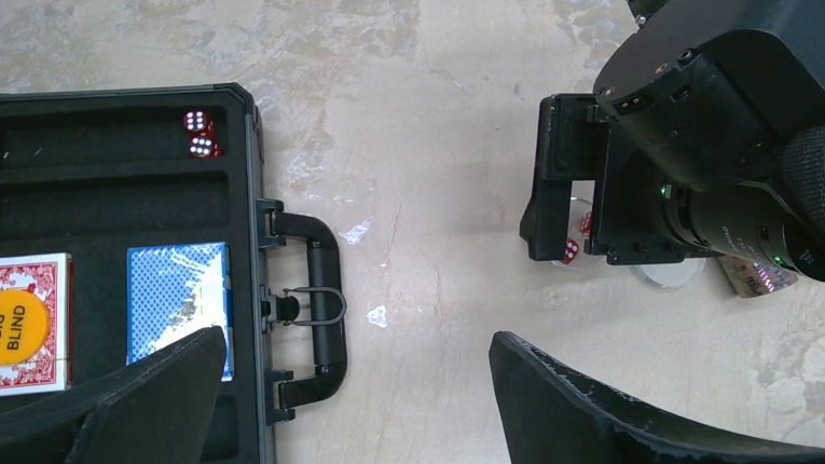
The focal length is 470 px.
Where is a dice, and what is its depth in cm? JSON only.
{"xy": [204, 148], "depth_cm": 33.9}
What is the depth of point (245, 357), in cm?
31.2
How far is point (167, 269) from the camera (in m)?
0.310
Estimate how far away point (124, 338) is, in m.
0.306
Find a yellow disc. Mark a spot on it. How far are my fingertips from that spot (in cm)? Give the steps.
Where the fingertips would meet: pixel (357, 338), depth ≈ 14.8 cm
Yellow disc: pixel (10, 318), depth ≈ 30.0 cm
Forward = object depth − fingertip depth = 30.0 − 14.8 = 15.2 cm
Right of the fingertips ≈ -23.4 cm
Down from the fingertips ≈ 1.3 cm
Total distance = √(forward² + right² + down²) = √(15.2² + (-23.4)² + 1.3²) = 27.9 cm
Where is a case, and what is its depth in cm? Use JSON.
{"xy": [73, 178], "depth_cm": 32.4}
